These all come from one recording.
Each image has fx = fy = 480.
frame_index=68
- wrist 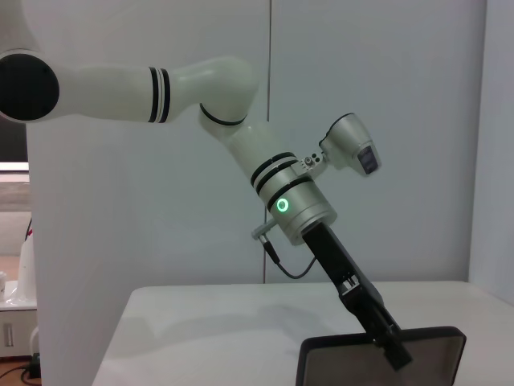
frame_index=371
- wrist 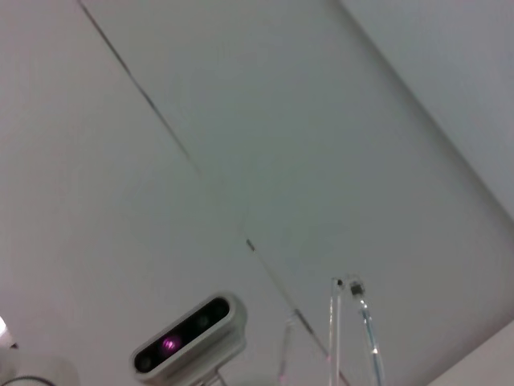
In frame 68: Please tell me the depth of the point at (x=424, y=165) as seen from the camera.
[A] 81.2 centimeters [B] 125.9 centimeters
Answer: A
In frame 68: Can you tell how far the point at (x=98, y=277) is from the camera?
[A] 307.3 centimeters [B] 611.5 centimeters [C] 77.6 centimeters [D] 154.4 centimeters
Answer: C
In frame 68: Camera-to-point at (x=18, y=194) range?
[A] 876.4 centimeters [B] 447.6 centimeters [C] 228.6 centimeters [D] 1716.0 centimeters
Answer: B
